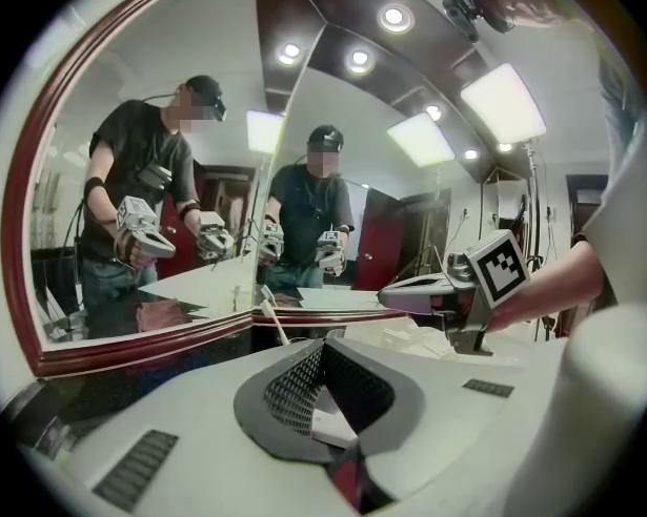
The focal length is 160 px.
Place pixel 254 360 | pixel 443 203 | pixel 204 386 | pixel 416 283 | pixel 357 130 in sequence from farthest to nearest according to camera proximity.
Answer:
pixel 443 203 → pixel 357 130 → pixel 416 283 → pixel 254 360 → pixel 204 386

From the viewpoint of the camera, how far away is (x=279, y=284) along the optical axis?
37.31 inches

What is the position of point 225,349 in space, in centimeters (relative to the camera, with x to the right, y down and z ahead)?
(-19.0, 17.7, 25.5)

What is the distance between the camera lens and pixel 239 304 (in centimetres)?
28.1

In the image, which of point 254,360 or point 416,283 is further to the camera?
point 416,283

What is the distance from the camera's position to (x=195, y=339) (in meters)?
0.200

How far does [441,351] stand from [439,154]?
1142 mm

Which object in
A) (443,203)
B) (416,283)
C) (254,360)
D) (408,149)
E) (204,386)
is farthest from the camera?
(443,203)

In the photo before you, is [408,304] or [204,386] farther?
[408,304]

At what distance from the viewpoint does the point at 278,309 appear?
1.082ft

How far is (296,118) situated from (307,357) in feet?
5.708

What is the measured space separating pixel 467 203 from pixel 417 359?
198.5cm

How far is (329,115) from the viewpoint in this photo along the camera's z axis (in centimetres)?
107.3

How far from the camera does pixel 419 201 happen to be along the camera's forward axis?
1958 millimetres

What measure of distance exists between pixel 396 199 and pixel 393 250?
2.399 ft

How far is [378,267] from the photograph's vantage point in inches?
79.49

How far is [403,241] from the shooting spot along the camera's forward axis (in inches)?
85.03

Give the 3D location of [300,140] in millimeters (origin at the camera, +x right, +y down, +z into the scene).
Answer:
(-255, -1301, 1493)

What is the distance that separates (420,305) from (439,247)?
181.6cm

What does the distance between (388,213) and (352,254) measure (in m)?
0.755

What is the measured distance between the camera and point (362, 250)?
1.902 meters

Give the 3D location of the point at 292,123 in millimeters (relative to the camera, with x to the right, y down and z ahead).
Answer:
(-293, -1299, 1233)

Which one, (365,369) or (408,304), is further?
(408,304)
